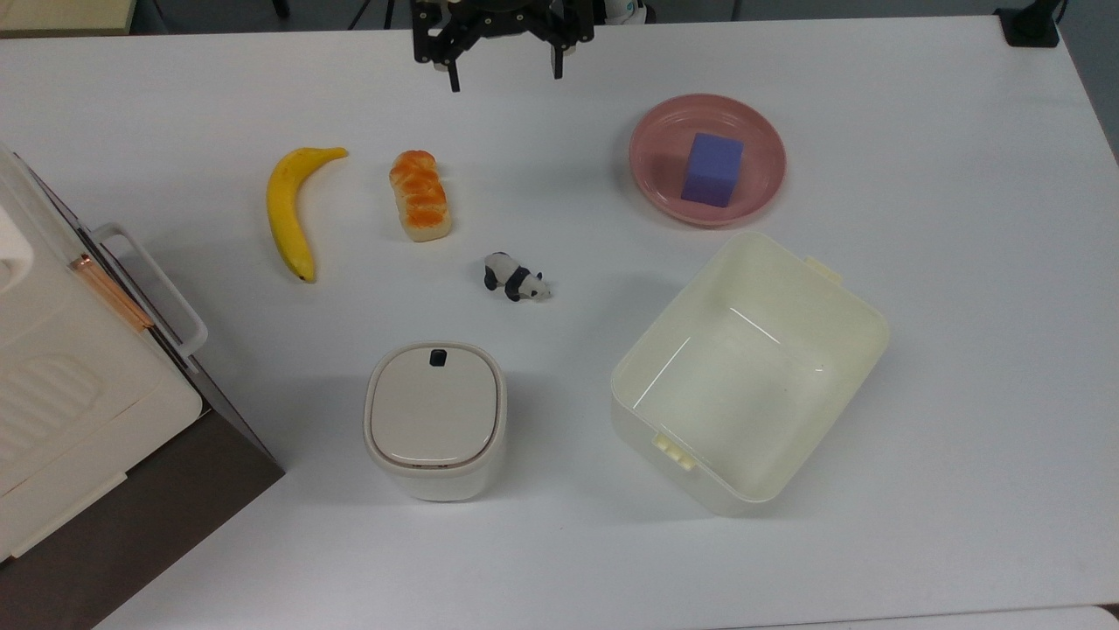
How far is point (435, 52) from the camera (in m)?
0.647
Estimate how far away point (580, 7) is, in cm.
62.2
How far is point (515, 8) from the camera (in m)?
0.578
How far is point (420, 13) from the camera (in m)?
0.598
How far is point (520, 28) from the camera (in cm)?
63.3
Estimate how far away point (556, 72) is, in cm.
69.5
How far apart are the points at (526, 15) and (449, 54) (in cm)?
7.6
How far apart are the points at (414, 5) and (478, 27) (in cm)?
5.1
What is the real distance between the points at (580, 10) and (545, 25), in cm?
3.0
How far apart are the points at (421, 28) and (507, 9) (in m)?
0.078
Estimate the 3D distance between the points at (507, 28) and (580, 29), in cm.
6.2
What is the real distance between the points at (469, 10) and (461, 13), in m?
0.007
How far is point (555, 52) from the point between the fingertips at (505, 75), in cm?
5.5
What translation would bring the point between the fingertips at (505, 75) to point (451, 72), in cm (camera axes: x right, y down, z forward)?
-4.4, 0.7, -3.3
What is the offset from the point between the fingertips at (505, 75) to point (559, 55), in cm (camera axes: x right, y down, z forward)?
4.9, -0.9, -2.8
